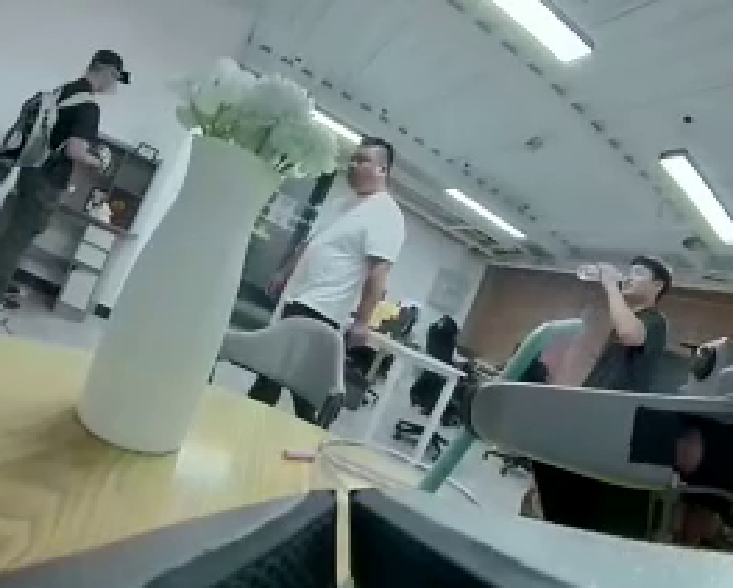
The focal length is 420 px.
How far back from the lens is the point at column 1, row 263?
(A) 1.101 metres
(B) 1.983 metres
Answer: (B)
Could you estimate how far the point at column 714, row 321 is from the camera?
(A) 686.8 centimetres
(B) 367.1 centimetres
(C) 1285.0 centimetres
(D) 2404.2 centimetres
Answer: (B)
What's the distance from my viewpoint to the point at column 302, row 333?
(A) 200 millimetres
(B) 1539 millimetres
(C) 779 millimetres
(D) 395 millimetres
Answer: (B)
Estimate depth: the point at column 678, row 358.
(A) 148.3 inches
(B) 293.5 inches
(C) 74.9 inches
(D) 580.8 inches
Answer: (A)
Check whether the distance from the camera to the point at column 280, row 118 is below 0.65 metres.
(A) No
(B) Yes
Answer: (B)
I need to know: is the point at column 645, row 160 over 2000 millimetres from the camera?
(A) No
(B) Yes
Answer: (B)
